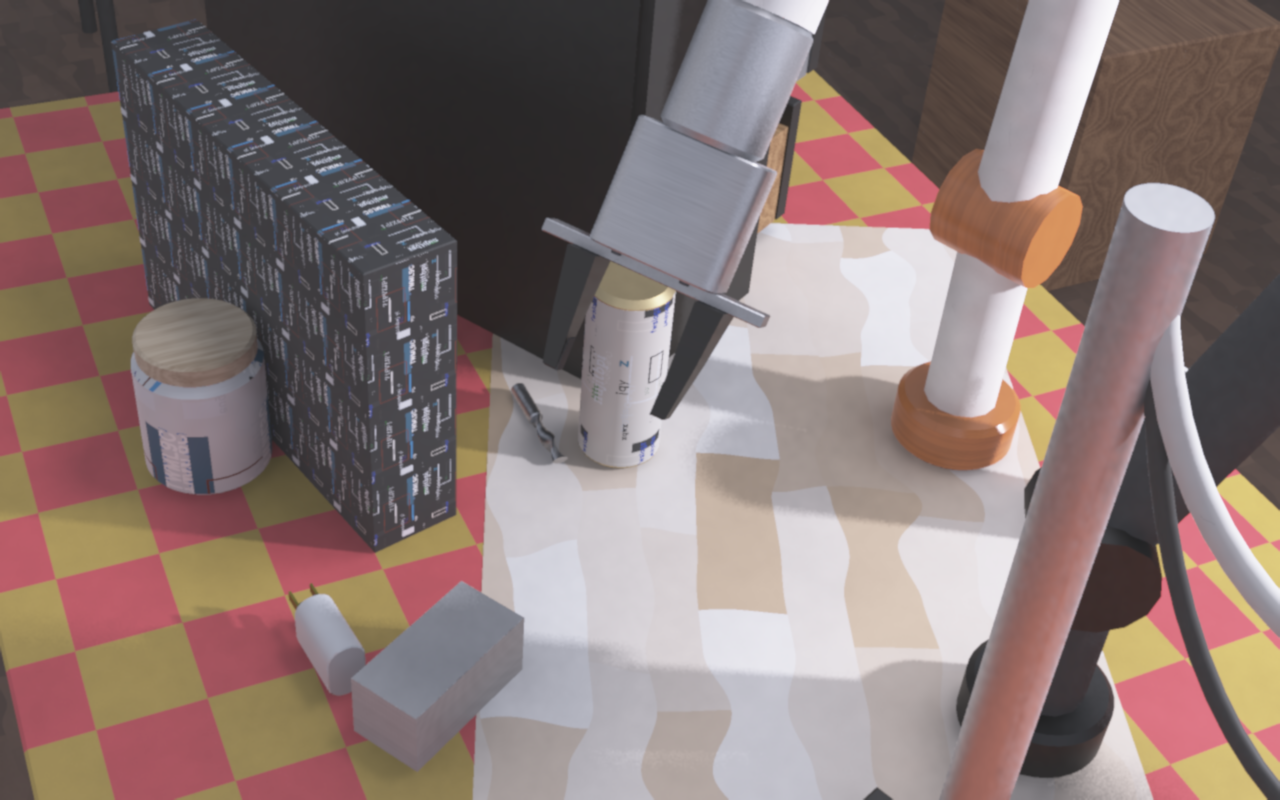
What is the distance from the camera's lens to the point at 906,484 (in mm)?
1066

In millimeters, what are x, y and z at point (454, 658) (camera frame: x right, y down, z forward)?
(-98, 137, 868)

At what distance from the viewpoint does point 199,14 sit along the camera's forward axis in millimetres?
3242

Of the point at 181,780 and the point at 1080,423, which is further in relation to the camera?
the point at 181,780

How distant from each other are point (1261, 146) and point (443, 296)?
2630 millimetres

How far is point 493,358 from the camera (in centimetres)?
113.5

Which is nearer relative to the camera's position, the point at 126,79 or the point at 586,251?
the point at 586,251

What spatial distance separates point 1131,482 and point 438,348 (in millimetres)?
379

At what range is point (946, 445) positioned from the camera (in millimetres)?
1064

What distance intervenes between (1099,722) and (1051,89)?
1.150ft

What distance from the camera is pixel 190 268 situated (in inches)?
41.68

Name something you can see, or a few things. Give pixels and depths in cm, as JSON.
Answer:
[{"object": "can", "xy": [624, 368], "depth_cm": 100.0}, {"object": "block", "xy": [437, 675], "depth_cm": 85.9}]

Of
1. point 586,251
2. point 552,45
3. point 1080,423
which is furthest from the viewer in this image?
point 552,45

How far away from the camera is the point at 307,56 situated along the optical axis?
1.128 meters

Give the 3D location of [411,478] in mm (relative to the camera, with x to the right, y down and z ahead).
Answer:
(-134, 46, 967)

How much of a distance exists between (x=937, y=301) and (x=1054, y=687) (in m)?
0.426

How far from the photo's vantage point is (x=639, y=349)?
39.05 inches

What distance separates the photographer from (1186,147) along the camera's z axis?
263.9 cm
